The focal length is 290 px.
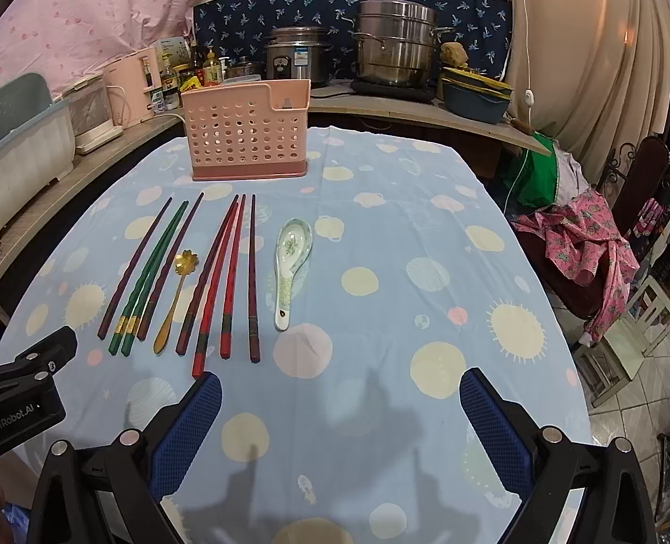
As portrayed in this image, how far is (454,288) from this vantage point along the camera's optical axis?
0.886 ft

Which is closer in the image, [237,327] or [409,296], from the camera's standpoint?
[237,327]

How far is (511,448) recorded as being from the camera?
0.061m

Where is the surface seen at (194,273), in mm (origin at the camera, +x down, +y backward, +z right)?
(0, -276, -143)

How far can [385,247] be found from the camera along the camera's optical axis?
1.014 feet

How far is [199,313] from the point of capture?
240 millimetres

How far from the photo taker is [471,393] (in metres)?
0.094

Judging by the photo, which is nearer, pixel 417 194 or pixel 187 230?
pixel 187 230

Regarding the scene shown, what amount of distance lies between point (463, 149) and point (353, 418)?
897 millimetres

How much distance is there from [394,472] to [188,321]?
0.657 ft

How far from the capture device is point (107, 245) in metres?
0.308

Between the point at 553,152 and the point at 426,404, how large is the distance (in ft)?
3.474

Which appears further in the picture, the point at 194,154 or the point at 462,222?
the point at 194,154

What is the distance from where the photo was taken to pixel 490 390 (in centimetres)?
8.4

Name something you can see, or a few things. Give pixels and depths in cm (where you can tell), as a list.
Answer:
- pink perforated utensil holder [248, 131]: 37.3 cm
- chair [643, 180]
- white ceramic soup spoon [289, 269]: 28.1 cm
- gold flower-bowl spoon [176, 291]: 25.8 cm
- blue dotted cloth [412, 257]: 29.9 cm

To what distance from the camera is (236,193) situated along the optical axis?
0.385 metres

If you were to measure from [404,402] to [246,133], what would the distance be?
38.6cm

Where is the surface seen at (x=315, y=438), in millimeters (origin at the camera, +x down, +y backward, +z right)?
(109, -171, -13)
